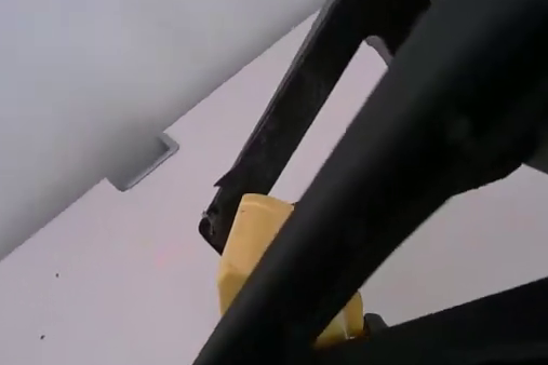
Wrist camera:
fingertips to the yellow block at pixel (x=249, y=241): 3.9 cm
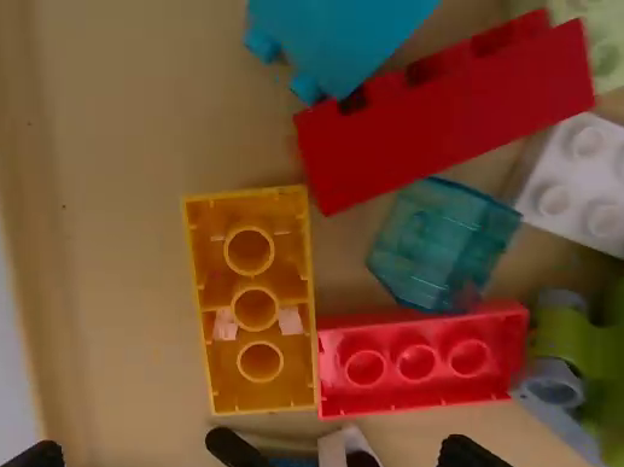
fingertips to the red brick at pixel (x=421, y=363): 8.1 cm
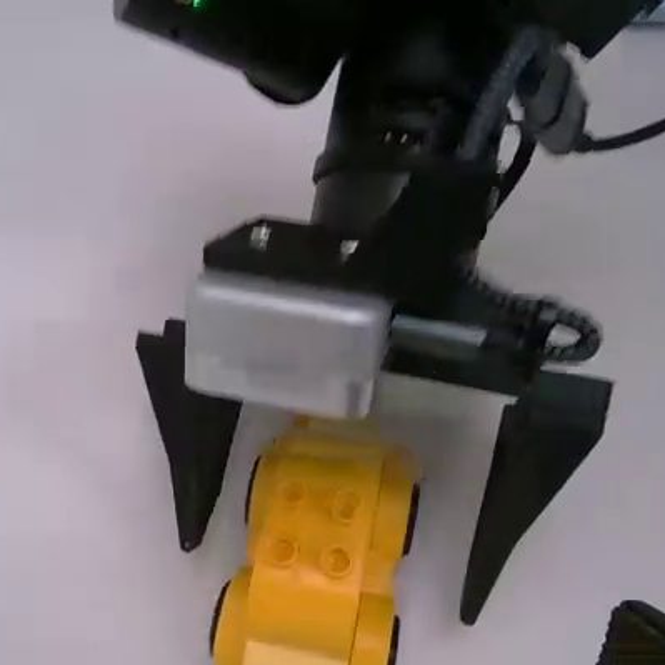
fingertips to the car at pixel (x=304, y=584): 10.7 cm
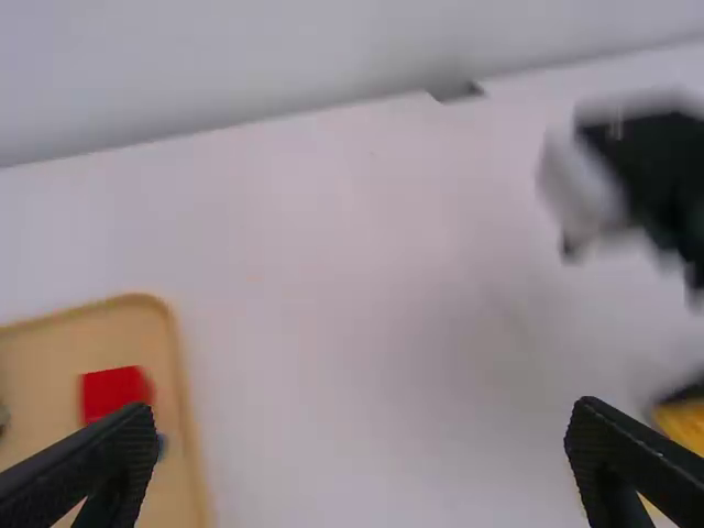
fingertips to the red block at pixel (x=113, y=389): 20.7 cm
